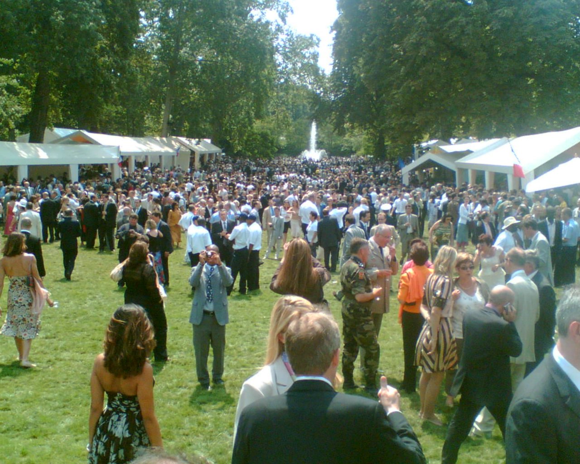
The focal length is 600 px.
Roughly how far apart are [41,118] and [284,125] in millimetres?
31664

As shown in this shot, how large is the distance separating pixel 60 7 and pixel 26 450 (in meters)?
26.2

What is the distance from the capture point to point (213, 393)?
6.56m

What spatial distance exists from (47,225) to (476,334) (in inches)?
612

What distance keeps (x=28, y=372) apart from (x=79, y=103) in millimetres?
31808

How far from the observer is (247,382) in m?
2.96

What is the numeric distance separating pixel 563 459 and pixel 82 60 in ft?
97.5

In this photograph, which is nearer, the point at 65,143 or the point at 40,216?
the point at 40,216

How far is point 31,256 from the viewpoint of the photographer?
7098 mm

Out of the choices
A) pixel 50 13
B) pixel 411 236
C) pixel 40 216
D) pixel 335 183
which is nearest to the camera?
pixel 411 236

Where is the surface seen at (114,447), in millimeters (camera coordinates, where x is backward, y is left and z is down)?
(-3578, 1040, 1274)

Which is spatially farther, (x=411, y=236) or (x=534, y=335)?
(x=411, y=236)

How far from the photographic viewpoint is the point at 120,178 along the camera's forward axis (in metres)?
28.3

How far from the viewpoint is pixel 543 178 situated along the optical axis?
10.5 meters

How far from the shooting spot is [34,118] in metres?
32.0

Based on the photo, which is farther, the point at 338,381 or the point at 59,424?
the point at 59,424

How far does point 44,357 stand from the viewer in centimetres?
772

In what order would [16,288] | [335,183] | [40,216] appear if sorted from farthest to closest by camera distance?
1. [335,183]
2. [40,216]
3. [16,288]

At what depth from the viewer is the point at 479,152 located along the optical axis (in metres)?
24.1

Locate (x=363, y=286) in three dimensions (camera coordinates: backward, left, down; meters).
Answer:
(-5.84, -0.71, 0.53)

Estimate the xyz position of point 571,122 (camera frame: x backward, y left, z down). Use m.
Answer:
(-33.19, -15.47, -6.04)

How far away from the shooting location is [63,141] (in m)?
30.5

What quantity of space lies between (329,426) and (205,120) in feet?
141
